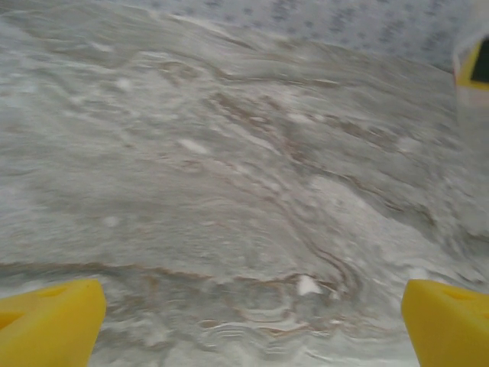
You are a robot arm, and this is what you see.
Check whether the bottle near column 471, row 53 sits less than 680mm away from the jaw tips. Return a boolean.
true
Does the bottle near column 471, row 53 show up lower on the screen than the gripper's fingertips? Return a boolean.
false
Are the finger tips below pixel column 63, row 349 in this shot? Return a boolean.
false
